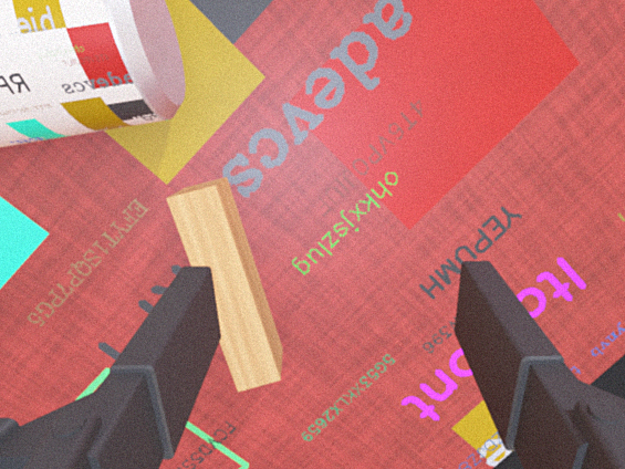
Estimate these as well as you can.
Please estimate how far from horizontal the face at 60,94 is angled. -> 39 degrees
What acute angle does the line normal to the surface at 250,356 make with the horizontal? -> 90 degrees
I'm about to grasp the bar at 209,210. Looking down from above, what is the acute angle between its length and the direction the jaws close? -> 77 degrees
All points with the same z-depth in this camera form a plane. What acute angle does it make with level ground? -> 15 degrees
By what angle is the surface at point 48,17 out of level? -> 1 degree
